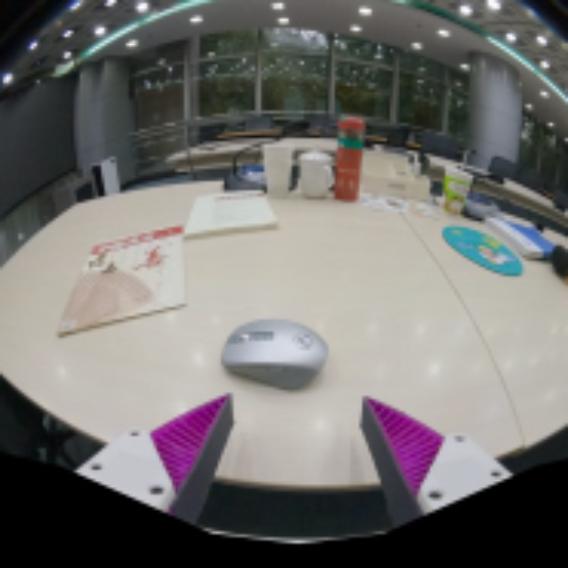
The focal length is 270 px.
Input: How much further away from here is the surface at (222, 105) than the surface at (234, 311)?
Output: 389 cm
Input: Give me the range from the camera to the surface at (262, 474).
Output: 16 cm
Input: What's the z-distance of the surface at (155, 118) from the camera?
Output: 404 cm
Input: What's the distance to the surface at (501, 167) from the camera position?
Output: 253 cm
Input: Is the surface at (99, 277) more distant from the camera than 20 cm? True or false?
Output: true
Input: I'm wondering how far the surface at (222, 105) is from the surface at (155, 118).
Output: 137 cm
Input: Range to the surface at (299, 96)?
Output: 419 cm
